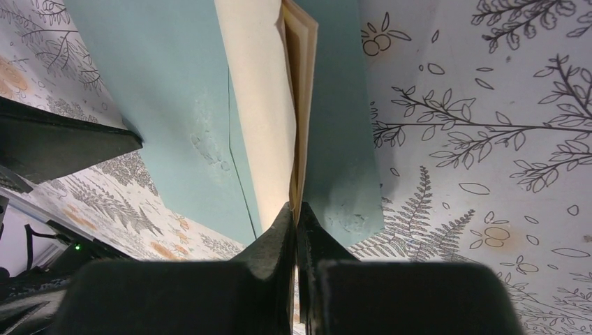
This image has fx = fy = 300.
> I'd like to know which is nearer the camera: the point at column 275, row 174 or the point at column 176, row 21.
The closer one is the point at column 176, row 21.
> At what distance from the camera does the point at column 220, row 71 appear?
126 mm, roughly.
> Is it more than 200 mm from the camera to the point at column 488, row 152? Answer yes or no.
no
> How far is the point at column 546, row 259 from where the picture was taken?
Somewhere near 122 mm.
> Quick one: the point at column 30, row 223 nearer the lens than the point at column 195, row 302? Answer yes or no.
no
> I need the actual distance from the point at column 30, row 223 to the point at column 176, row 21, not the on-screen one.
Just about 676 mm.
